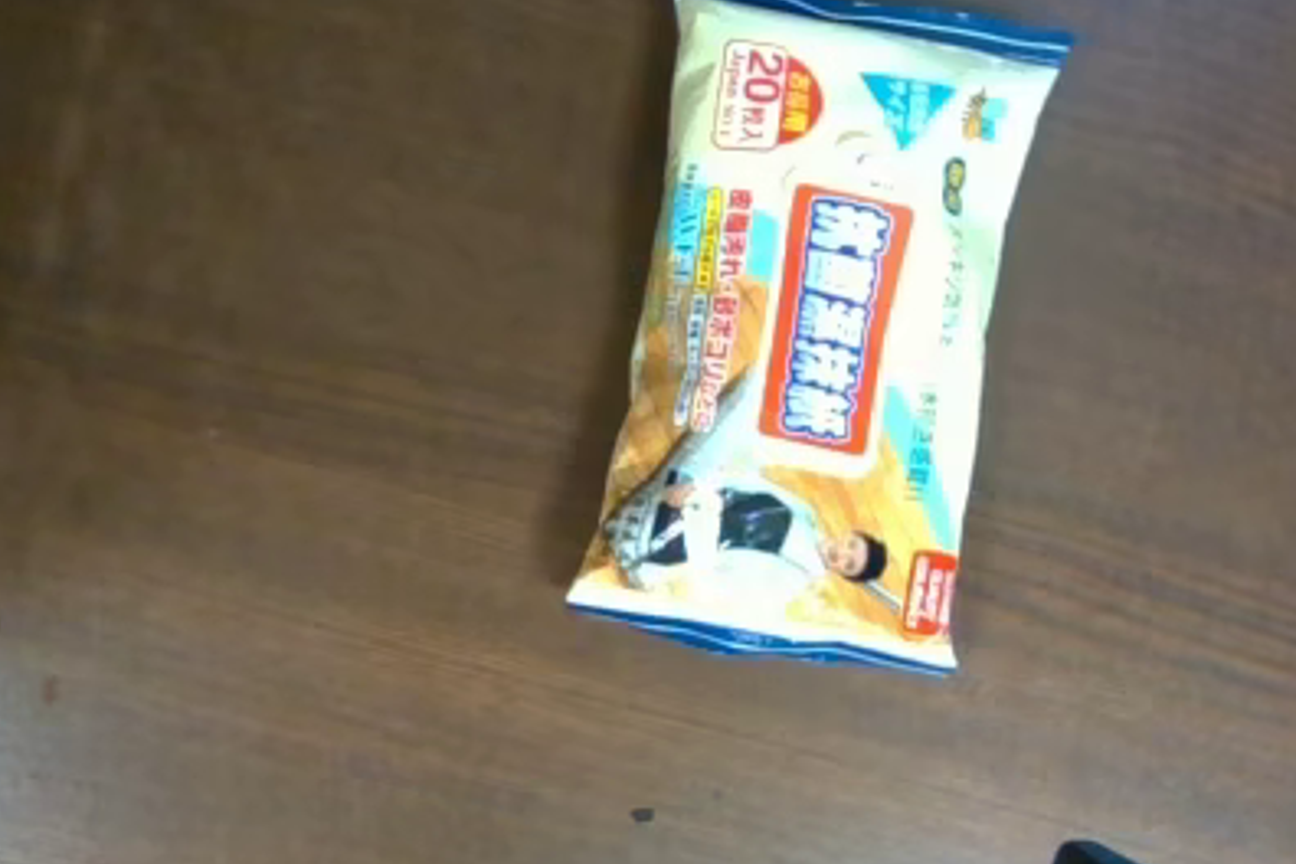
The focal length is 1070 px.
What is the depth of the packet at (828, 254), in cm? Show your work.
Physical span ≈ 22.6 cm
Opposite edges: (754, 653), (875, 3)
Apparent span = √((875 − 754)² + (653 − 3)²) = 661 px
Depth = focal length × physical span / apparent span = 1070 × 22.6 / 661 = 36.6 cm
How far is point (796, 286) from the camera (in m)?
0.35
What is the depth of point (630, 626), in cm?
38.3
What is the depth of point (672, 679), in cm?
38.4
